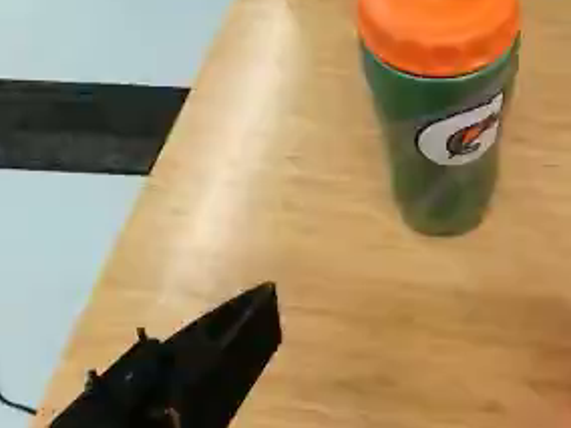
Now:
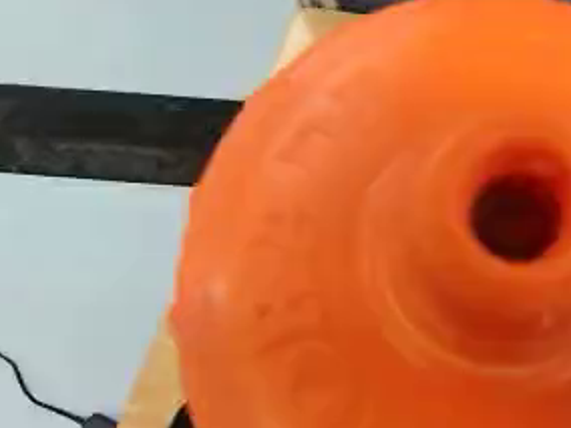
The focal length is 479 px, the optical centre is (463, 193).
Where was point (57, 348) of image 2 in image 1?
[27, 345]
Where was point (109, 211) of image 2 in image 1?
[82, 204]
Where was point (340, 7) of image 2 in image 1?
out of view
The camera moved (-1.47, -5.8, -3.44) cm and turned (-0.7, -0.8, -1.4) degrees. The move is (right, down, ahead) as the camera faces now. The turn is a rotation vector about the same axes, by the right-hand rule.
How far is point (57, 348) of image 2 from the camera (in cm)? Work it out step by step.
Match in image 1: (27, 345)
Lens distortion: too large to triangulate
Depth by eye ≈ 106.4 cm
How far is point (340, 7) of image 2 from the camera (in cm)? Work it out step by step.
Match in image 1: out of view, so can't triangulate
Depth by eye ≈ 55.4 cm
